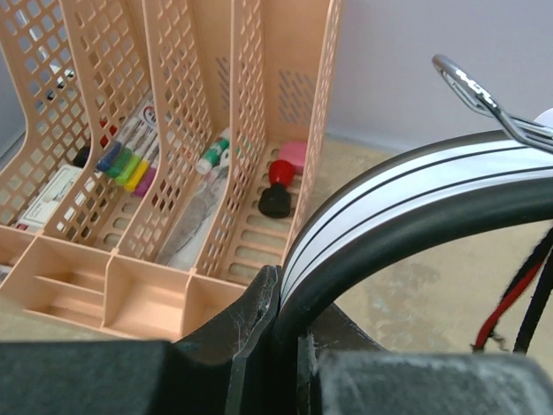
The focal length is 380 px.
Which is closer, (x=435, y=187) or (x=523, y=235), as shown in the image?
(x=435, y=187)

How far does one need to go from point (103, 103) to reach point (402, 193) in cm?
44.3

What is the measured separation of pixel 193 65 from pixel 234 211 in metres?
0.18

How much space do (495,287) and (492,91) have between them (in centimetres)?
24.6

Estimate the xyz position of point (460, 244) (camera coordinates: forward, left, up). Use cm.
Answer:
(48.0, -24.3, -4.9)

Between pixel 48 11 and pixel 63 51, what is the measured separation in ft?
0.16

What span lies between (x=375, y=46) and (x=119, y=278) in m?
0.39

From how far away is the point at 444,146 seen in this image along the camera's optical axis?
3.29 inches

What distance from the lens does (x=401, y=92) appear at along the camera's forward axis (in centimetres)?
49.9

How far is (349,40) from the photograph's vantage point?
0.46 metres

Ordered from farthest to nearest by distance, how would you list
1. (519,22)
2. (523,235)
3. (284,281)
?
(523,235) > (519,22) > (284,281)

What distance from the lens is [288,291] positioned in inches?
3.60

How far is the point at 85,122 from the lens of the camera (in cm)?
54.4

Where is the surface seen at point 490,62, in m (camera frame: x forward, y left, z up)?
(0.428, -0.254, 0.172)

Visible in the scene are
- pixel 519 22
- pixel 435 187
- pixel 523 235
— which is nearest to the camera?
pixel 435 187

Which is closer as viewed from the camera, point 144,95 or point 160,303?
point 160,303

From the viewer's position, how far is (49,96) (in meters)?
0.48

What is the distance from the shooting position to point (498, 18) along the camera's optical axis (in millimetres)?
387

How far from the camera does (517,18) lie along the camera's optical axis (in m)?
0.38

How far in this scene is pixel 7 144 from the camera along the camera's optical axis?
23.71 inches

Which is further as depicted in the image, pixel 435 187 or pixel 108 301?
pixel 108 301

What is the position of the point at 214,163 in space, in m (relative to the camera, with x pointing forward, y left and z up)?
(0.535, 0.084, 0.061)

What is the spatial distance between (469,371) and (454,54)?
0.49 m
